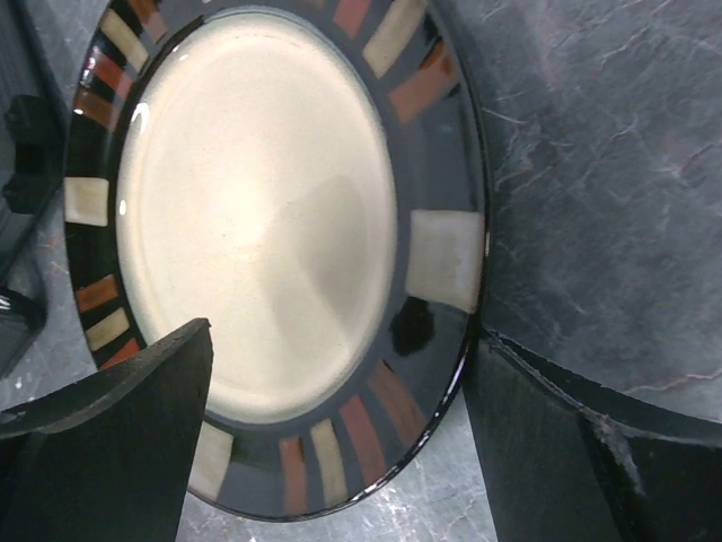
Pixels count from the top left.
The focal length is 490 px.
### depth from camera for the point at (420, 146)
5 in

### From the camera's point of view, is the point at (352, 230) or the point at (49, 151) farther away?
the point at (49, 151)

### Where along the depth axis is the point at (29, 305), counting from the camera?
12 in

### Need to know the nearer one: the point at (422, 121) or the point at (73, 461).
the point at (73, 461)

